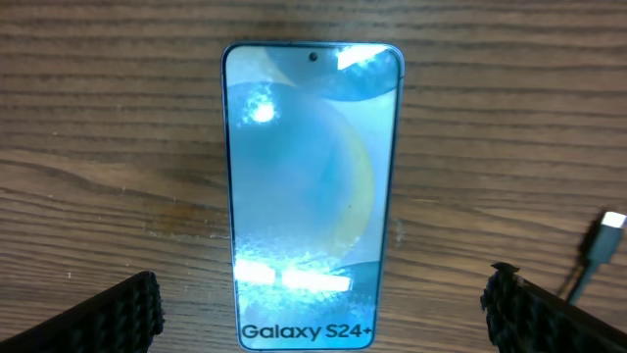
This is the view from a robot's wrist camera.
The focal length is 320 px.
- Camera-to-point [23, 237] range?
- 15.8cm
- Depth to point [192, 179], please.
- 15.2cm
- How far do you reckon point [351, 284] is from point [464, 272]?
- 6.5cm
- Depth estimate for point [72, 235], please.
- 15.8cm
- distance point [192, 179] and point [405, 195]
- 10.4cm
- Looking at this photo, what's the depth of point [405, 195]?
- 15.9cm
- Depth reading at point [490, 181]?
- 15.9cm
